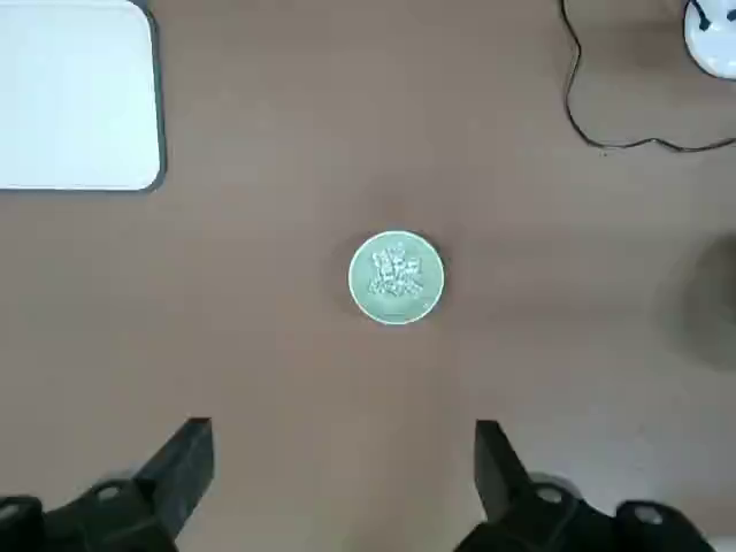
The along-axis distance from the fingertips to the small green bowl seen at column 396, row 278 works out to 442 millimeters.
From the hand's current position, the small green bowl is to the right.
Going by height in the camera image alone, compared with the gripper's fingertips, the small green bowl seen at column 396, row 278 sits higher.
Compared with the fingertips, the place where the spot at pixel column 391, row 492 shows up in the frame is lower.
